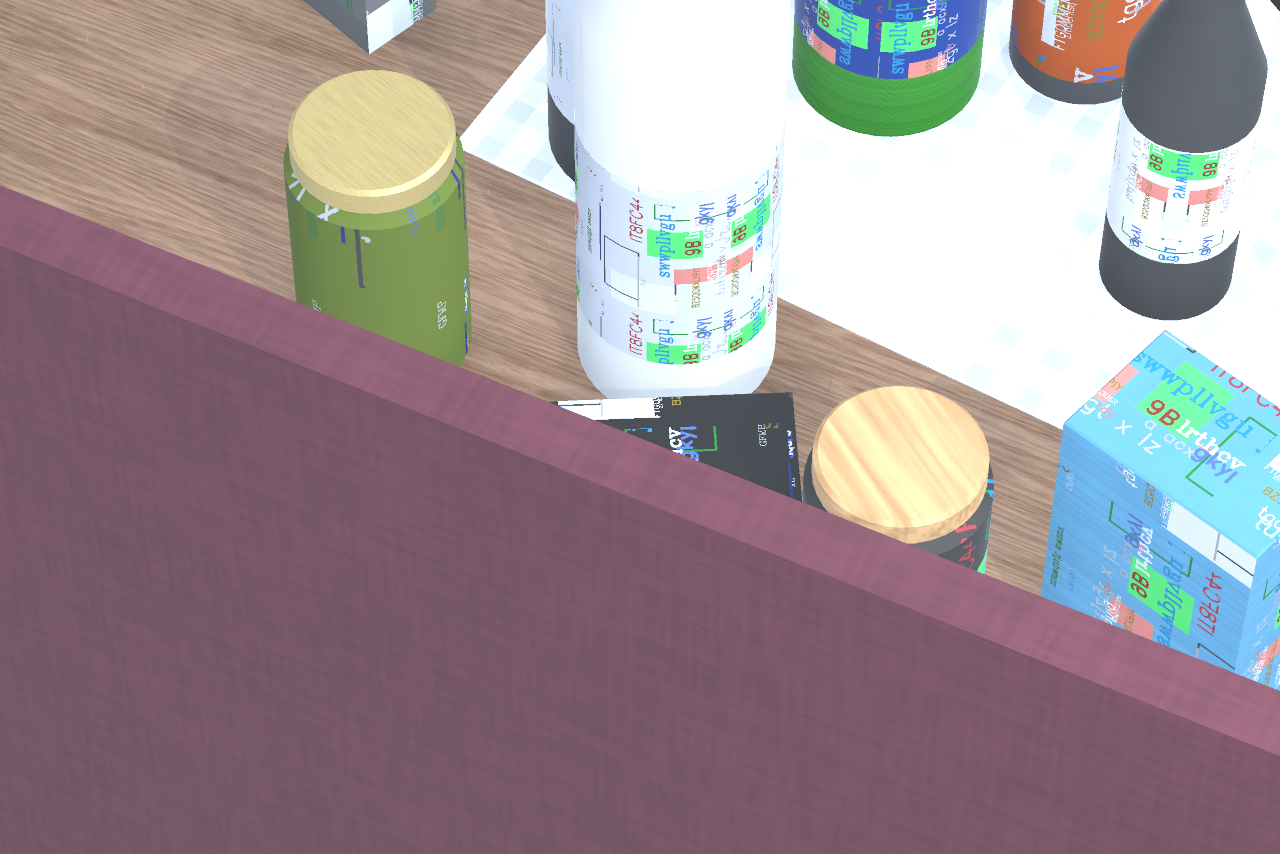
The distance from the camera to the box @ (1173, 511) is 1.7 m.
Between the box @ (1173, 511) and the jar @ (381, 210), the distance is 0.4 m.
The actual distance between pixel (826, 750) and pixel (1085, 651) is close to 0.1 m.
